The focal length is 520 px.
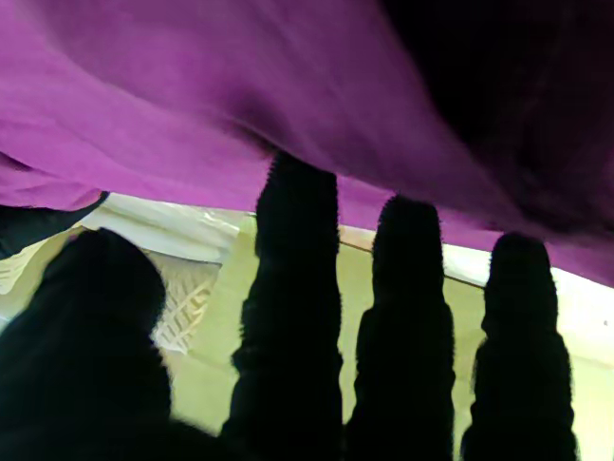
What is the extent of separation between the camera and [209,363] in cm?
36.9

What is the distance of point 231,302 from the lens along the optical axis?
379 mm

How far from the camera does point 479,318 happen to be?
0.299 meters

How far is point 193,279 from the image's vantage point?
0.932 meters
